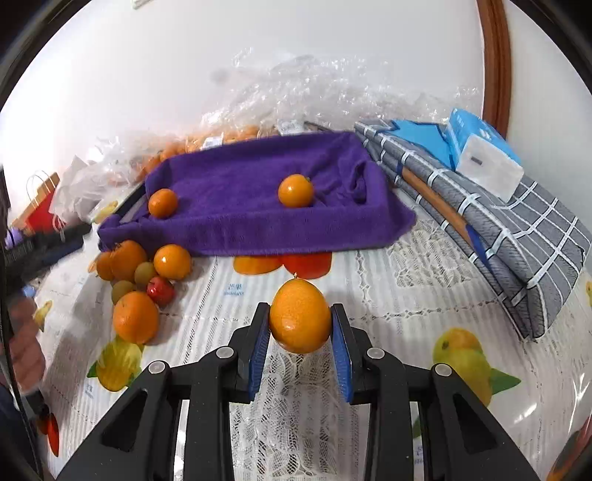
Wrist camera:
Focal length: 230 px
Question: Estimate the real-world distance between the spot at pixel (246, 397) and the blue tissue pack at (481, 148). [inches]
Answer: 11.4

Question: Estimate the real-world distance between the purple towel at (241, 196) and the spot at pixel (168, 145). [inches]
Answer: 12.7

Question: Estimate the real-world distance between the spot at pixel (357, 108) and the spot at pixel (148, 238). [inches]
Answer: 16.1

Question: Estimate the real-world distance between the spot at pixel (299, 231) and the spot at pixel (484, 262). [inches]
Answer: 6.0

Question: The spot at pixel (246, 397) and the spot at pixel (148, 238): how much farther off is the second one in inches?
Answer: 5.0

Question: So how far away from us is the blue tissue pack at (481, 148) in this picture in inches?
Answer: 6.7

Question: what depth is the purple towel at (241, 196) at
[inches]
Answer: 10.1

